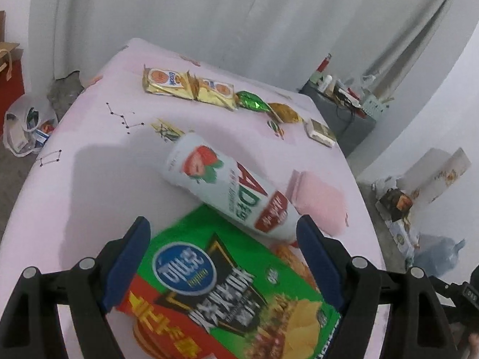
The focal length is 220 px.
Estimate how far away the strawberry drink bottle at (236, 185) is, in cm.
25.1
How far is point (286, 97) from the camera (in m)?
0.641
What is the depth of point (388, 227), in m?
1.222
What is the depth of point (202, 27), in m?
0.873
